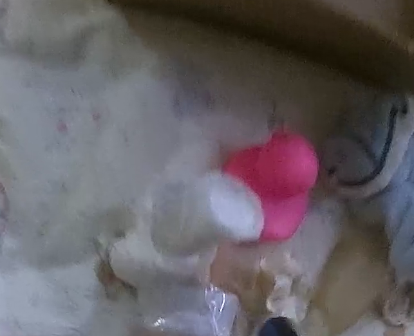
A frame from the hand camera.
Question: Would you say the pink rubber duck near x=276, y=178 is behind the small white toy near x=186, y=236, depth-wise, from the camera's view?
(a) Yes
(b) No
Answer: a

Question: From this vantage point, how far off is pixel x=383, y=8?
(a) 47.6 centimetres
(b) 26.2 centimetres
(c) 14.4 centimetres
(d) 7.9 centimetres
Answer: b

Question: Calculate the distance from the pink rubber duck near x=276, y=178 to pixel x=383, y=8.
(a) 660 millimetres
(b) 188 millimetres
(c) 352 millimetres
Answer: b

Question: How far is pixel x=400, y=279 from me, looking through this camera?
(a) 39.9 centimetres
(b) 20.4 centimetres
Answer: b

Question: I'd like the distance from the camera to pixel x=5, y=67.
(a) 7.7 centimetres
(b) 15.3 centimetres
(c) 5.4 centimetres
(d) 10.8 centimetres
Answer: b

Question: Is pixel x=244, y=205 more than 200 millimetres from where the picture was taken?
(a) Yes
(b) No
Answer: b

